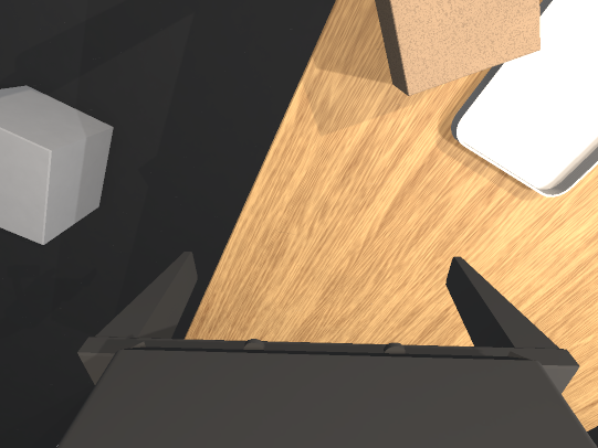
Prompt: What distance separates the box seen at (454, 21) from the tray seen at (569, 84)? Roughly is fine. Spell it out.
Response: Twenty centimetres

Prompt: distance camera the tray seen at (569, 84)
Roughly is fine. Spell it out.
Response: Thirty-six centimetres

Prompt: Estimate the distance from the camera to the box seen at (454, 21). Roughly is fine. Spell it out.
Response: Twenty-seven centimetres

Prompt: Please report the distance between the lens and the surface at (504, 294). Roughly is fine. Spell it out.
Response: Fifty-one centimetres

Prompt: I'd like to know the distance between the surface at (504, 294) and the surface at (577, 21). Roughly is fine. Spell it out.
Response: Thirty-six centimetres

